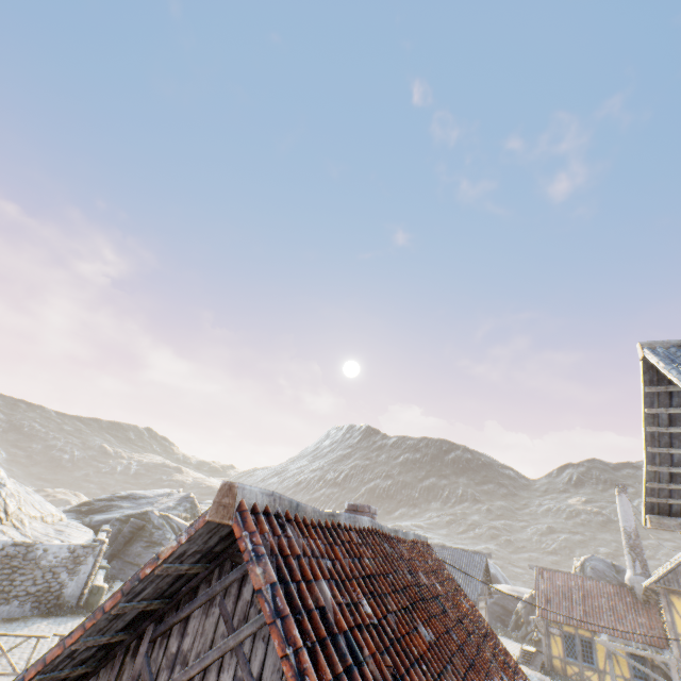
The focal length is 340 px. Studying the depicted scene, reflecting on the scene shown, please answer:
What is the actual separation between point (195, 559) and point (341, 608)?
142 cm

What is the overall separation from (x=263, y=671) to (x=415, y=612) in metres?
2.47

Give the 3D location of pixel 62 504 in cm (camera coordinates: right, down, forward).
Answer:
(-6017, 3555, 7362)

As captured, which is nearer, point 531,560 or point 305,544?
point 305,544

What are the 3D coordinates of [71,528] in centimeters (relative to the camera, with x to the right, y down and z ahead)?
(-2056, 1438, 2606)

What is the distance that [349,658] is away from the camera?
2.57m

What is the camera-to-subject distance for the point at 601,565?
29703mm

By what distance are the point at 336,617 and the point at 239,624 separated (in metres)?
0.91

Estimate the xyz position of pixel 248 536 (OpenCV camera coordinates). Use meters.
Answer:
(-0.74, 1.57, 2.72)

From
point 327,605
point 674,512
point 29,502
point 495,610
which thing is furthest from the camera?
point 495,610

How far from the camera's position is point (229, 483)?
119 inches

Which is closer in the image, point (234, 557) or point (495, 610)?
point (234, 557)

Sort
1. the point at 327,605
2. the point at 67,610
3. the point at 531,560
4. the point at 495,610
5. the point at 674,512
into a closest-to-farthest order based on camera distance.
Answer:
the point at 327,605 < the point at 674,512 < the point at 67,610 < the point at 495,610 < the point at 531,560

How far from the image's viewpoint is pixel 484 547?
7012cm

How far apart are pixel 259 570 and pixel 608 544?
101490 mm

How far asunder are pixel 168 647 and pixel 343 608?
171 centimetres

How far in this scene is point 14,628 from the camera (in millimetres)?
14445

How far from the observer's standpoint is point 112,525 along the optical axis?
2880cm

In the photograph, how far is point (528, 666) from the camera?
72.9 ft

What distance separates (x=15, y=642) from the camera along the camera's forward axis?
13312 millimetres

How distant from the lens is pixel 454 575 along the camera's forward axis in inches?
1053

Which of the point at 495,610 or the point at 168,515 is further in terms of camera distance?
the point at 495,610

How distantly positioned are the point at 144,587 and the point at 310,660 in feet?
5.55
